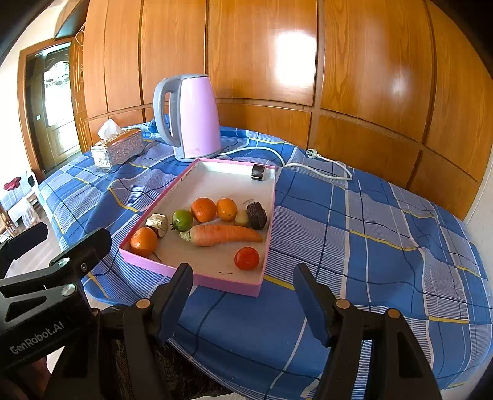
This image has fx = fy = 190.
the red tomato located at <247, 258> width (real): 31 mm
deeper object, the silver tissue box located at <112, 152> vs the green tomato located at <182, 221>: the silver tissue box
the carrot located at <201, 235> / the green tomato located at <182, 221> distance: 43 mm
